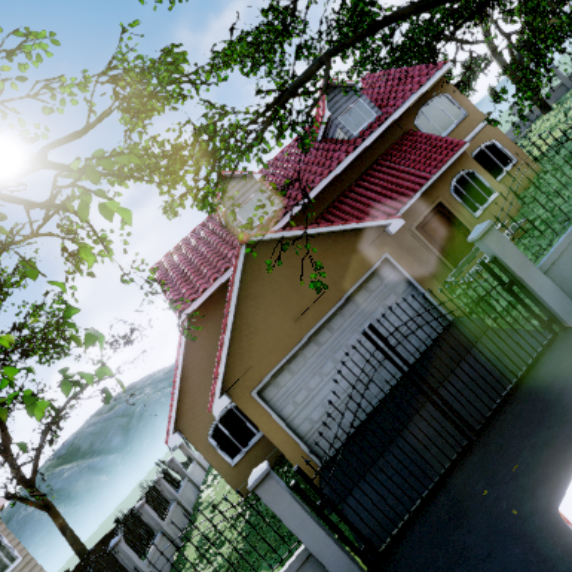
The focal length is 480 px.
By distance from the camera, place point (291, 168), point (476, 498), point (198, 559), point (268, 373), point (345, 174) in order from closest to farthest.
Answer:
1. point (476, 498)
2. point (268, 373)
3. point (198, 559)
4. point (345, 174)
5. point (291, 168)

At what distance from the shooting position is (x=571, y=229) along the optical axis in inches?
353

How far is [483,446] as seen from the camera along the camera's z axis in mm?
8347

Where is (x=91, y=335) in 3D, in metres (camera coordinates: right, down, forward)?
(-1.15, 0.27, 3.00)

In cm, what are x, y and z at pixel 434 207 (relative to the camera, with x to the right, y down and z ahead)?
(562, -303, 1730)

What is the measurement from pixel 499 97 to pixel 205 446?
49.8ft

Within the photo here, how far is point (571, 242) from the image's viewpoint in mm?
8973

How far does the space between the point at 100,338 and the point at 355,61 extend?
9.20 metres

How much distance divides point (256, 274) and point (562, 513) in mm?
9173

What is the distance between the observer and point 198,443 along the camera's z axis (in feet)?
60.2

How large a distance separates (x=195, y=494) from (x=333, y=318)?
17948 millimetres

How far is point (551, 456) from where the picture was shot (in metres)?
6.79

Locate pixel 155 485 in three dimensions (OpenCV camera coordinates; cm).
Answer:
(-600, 905, 2424)

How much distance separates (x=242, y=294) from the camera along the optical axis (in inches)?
503

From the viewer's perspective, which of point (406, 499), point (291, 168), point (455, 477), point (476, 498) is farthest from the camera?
point (291, 168)

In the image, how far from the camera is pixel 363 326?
12995 millimetres

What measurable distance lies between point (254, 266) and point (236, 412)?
7.65 metres

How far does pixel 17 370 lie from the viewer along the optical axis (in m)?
3.16

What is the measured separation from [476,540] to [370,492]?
3.67m

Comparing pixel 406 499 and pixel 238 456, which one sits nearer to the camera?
pixel 406 499

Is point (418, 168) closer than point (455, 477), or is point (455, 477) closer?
point (455, 477)

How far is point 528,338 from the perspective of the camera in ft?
31.9

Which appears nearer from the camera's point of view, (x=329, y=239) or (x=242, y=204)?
(x=329, y=239)
